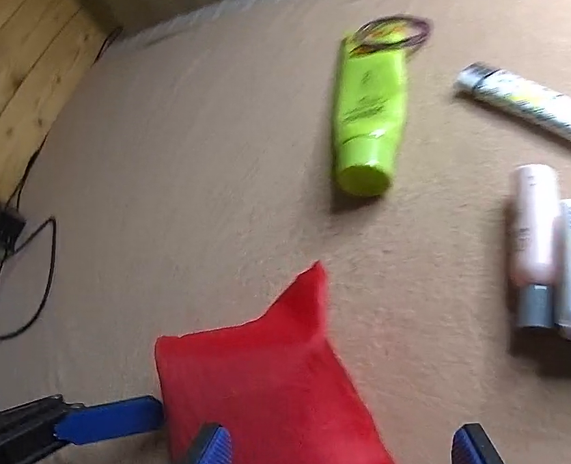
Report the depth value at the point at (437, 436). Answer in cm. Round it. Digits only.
15
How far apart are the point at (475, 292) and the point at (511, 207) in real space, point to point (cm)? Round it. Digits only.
5
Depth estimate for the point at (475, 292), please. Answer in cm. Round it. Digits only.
17
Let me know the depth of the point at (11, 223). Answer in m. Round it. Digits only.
0.46
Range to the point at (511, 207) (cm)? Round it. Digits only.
17
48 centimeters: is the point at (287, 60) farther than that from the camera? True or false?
False.
